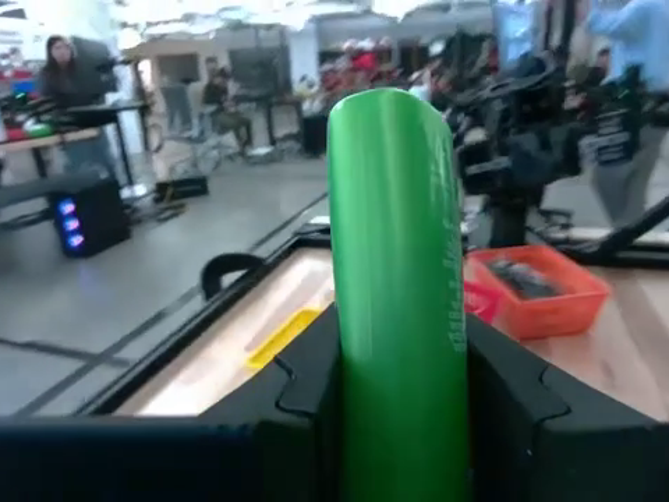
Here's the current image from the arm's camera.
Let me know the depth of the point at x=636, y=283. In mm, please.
approx. 604 mm
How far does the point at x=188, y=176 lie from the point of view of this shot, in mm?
approx. 4177 mm
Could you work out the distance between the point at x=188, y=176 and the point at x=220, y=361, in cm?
approx. 393.9 cm
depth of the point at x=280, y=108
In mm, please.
approx. 4627 mm
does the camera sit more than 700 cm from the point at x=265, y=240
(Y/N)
N
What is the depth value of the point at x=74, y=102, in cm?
approx. 358.2 cm
